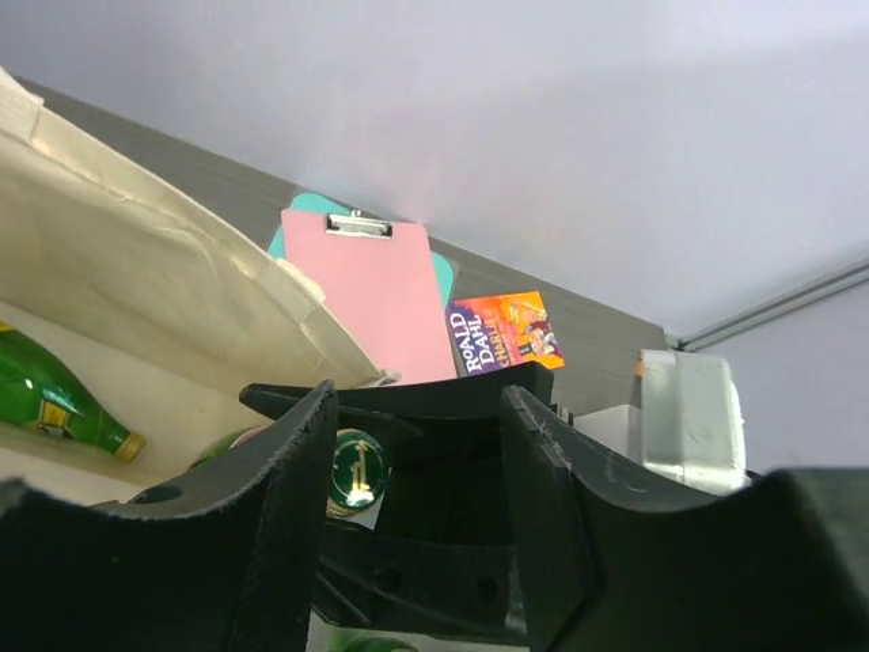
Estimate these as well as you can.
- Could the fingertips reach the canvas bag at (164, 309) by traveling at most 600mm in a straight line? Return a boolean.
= True
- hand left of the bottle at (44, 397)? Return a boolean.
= False
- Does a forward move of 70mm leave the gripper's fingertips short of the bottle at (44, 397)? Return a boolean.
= True
